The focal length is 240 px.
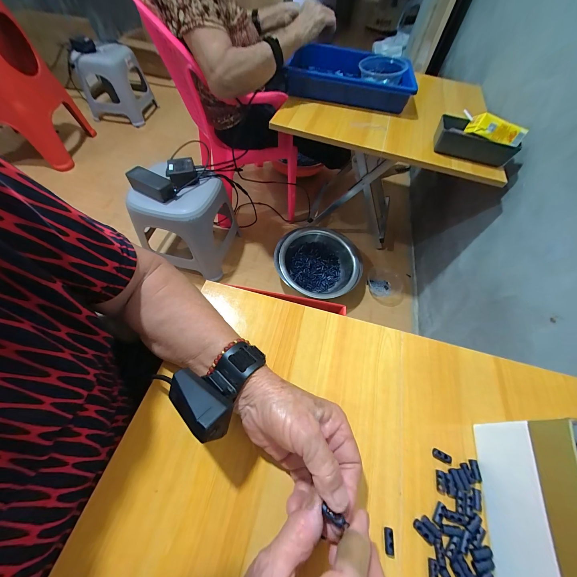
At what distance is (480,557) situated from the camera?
0.228m

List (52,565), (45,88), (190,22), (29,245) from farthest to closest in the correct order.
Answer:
(45,88), (190,22), (52,565), (29,245)

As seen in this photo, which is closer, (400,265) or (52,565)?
(52,565)

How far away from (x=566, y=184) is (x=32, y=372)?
0.836 m

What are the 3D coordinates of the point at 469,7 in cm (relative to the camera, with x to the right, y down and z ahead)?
(86.5, -134.3, 116.0)

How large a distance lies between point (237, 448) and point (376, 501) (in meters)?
0.153

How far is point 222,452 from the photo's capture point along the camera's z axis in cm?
26.0

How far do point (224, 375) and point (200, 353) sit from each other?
0.040 meters

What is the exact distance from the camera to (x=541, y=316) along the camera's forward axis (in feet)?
1.523

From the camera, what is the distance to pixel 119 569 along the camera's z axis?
212 mm

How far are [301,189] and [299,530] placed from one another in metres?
1.103

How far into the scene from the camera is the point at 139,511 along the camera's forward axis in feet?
0.771

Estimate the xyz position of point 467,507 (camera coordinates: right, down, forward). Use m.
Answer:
(0.182, 0.224, 0.248)

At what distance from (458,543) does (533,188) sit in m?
0.683

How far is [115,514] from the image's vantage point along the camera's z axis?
234 millimetres

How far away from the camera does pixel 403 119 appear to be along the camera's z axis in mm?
728

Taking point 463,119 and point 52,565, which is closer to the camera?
point 52,565

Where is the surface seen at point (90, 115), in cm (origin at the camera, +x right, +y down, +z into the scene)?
(-122.5, -107.3, 150.2)

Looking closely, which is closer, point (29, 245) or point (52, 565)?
point (29, 245)

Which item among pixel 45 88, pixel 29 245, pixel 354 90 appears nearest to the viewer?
pixel 29 245

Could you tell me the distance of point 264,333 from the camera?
33.5 centimetres

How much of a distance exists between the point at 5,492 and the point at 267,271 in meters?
0.911

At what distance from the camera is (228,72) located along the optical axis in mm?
588
